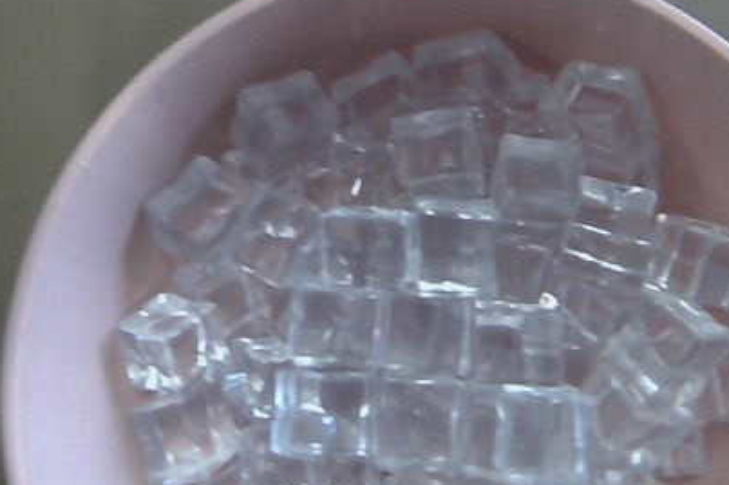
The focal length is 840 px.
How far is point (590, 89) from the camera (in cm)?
22.7
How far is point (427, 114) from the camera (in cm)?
23.5
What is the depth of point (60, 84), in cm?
29.1
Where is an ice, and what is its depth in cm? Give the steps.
Pixel: (169, 339)
Endpoints: (156, 295), (184, 385)
Span in pixels = sqrt((184 - 156)**2 + (385 - 295)**2) = 94 px
Real span ~ 2.7 cm
Depth = focal length * real span / span in pixels = 840 * 2.7 / 94 = 24.1 cm
